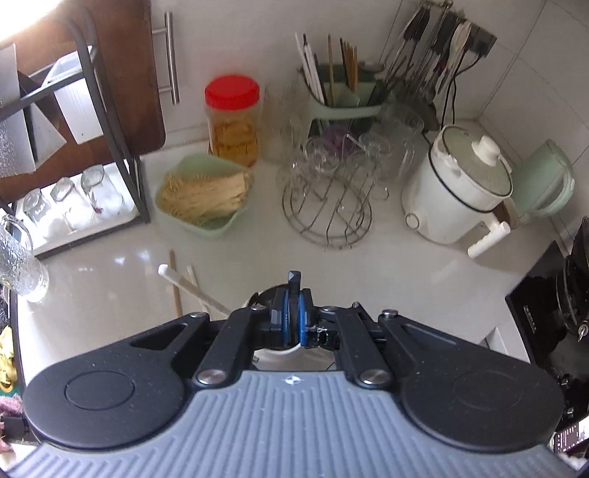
Q1. Estimate the camera's range to the spot at pixel (67,321).
A1. 0.317m

Q2. How do the spot at pixel (124,317) and the spot at pixel (498,238) compare, which is closer to the camera?
A2. The spot at pixel (124,317)

Q3. What's the straight distance from the spot at pixel (100,191) over to the spot at pixel (124,317)?
A3. 0.216m

Q4. distance from camera to the spot at pixel (265,97)?
A4. 0.444m

Q5. depth of the spot at pixel (182,168)
A5. 0.433m

Q6. What's the camera depth reading for the spot at pixel (284,277)?
A6. 0.428m

